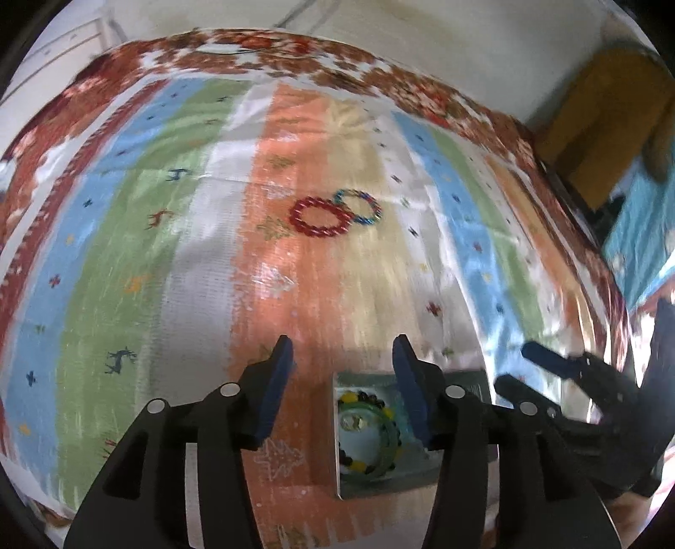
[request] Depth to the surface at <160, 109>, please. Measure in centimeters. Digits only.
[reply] 33.5
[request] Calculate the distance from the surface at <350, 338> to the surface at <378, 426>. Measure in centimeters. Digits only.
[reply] 9.1
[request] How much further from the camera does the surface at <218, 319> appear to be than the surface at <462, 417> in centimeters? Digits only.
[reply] 15.0
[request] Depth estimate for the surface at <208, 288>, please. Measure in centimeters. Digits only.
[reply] 22.4
